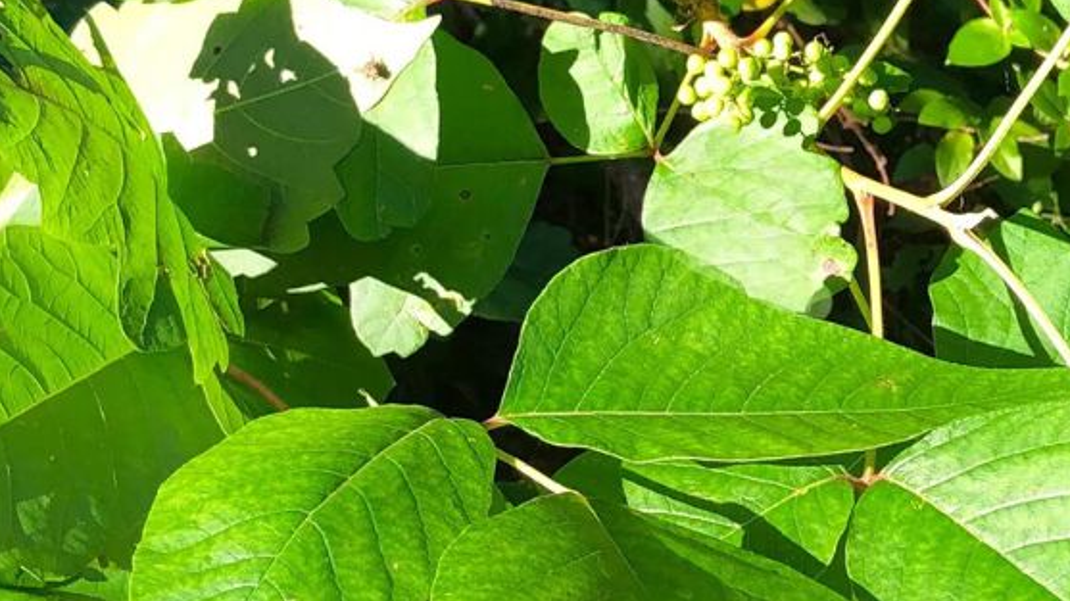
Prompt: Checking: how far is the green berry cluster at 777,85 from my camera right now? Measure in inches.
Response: 24.4 inches

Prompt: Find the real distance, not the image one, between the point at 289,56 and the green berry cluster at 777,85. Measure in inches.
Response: 4.1 inches

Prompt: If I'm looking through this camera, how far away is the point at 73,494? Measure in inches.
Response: 18.2 inches

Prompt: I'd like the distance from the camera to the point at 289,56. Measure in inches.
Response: 22.1 inches

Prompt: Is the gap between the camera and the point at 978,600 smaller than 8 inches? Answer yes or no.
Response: no

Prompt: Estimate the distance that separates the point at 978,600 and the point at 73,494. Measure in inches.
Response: 5.5 inches

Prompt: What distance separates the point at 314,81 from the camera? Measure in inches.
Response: 22.0 inches

